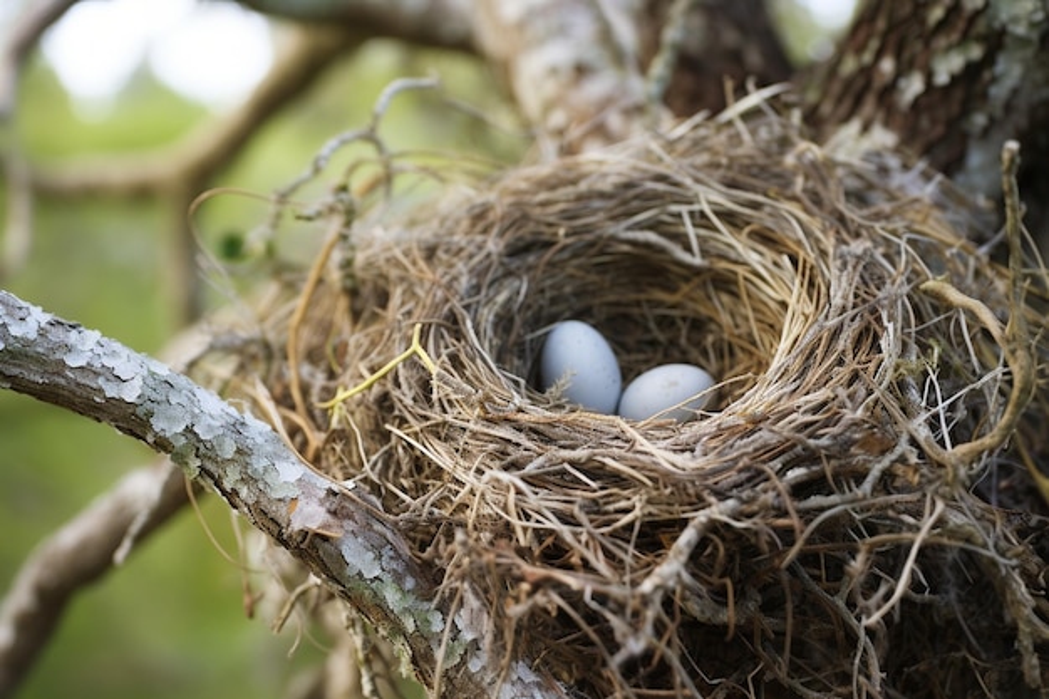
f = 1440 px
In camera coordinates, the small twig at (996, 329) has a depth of 371 mm.
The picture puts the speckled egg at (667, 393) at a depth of 442 mm.
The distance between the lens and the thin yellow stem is 407 mm.
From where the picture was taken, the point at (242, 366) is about 464 mm away.
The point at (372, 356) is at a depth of 429 mm.
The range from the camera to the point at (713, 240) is 475 mm.
